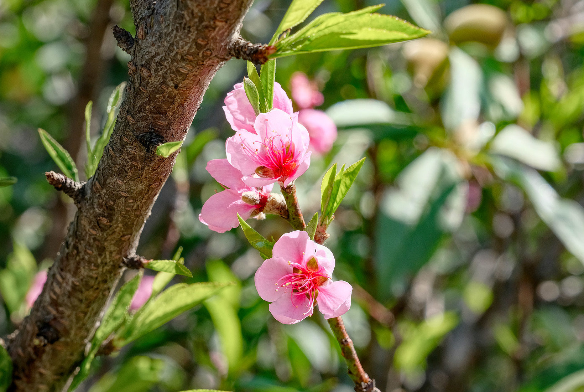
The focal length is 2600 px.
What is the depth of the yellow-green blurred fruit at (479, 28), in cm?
173.8
